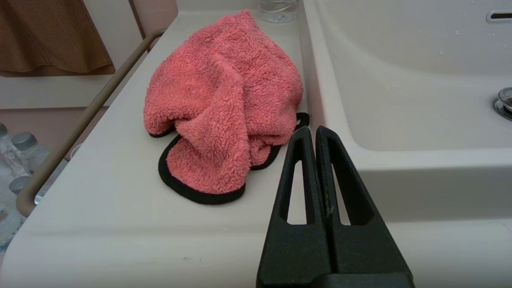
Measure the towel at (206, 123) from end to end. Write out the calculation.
True size ~ 15.1 cm
Edges: (158, 166), (285, 54)
Apparent size = sqrt((285 - 158)**2 + (166 - 54)**2) = 169 px
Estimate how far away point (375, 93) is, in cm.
42.1
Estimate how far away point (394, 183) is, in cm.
17.7
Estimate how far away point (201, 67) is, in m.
0.24
